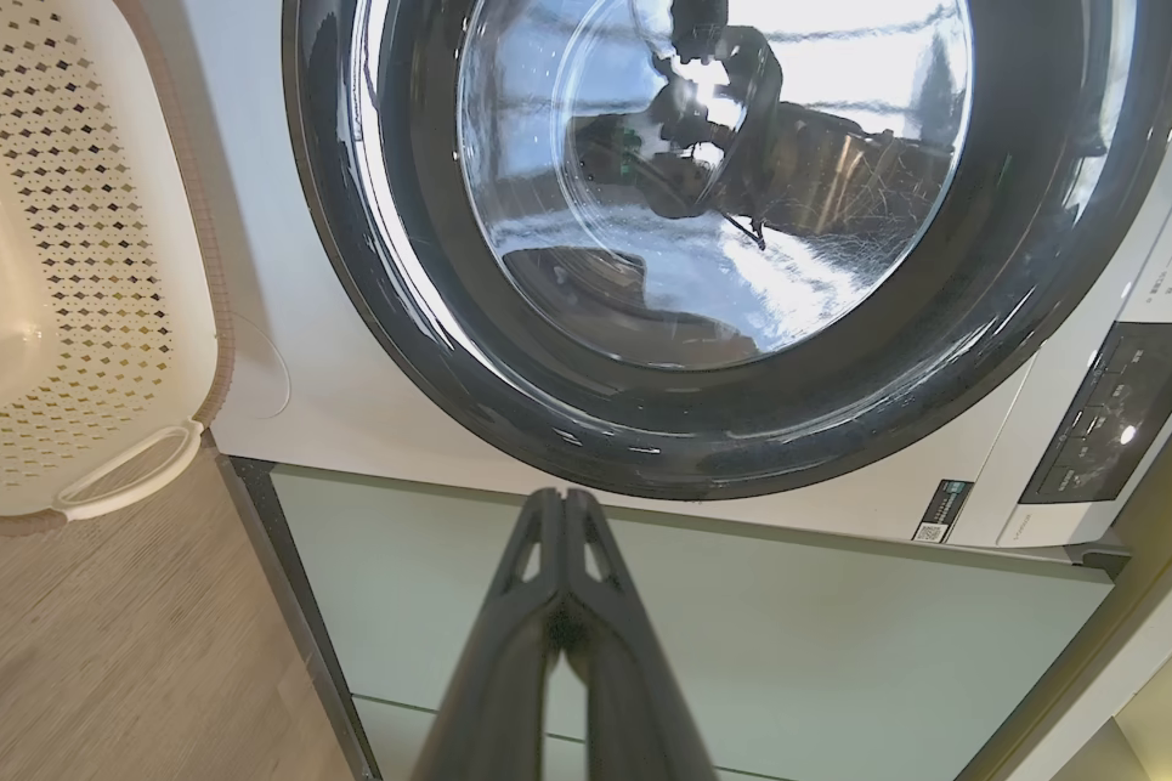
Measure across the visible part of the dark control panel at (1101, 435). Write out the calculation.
Physical size ≈ 14.5 cm
Opposite edges: (1060, 503), (1170, 323)
Size in the image = √((1170 − 1060)² + (503 − 323)²) = 211 px
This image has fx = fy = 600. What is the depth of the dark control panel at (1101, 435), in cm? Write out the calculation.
Distance = focal length × physical size / size in the image = 600 × 14.5 / 211 = 41.2 cm
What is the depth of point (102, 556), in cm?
50.0
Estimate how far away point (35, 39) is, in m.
0.333
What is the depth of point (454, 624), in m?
0.669
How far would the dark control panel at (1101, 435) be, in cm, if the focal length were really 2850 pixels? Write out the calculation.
Distance = focal length × physical size / size in the image = 2850 × 14.5 / 211 = 195.9 cm
